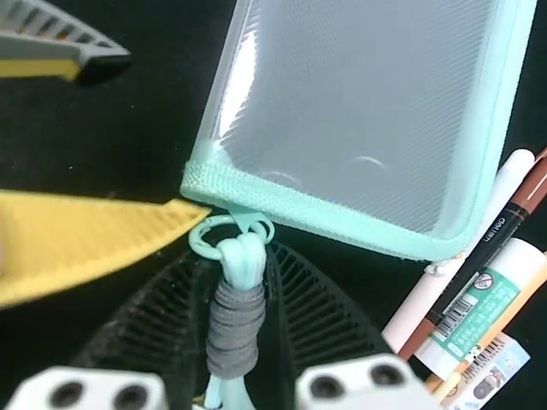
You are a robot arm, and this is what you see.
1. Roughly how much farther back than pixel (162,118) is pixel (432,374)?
Roughly 2.8 centimetres farther from the camera.
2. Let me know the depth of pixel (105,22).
Looks like 17.0 centimetres.
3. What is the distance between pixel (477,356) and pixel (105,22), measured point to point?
roughly 24.3 centimetres
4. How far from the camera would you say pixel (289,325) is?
9.0 centimetres from the camera.
